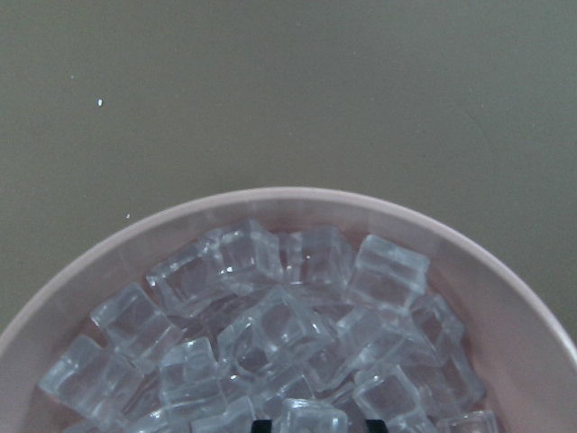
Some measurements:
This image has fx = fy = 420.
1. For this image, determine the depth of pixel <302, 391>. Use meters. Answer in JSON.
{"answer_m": 0.165}
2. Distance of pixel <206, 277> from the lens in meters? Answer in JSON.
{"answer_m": 0.159}
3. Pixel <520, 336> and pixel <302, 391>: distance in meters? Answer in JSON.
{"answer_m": 0.082}
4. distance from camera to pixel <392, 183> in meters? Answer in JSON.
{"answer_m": 0.223}
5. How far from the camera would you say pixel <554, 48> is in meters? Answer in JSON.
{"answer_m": 0.230}
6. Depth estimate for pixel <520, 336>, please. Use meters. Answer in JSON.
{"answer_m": 0.138}
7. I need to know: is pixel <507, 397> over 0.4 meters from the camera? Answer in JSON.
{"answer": false}
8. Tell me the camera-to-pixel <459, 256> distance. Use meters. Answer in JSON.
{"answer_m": 0.131}
